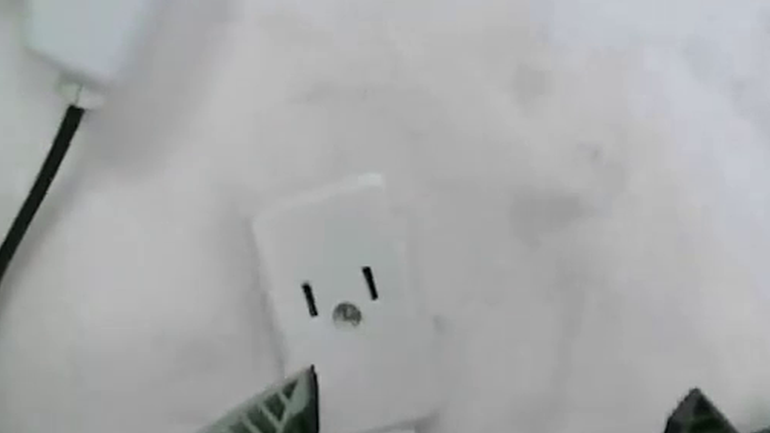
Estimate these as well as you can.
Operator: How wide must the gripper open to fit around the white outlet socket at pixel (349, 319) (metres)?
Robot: 0.029
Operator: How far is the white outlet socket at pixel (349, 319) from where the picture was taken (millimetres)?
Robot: 141
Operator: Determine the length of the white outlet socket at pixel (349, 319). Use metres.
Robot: 0.051
